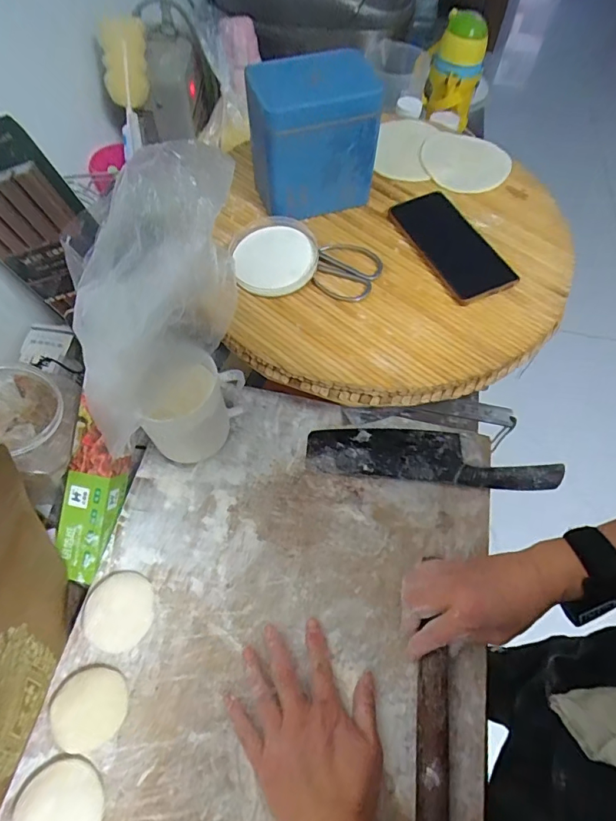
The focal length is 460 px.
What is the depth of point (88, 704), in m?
0.406
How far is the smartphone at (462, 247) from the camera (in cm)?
53.3
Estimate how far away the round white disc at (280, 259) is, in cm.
51.2
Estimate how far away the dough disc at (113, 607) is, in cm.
44.4
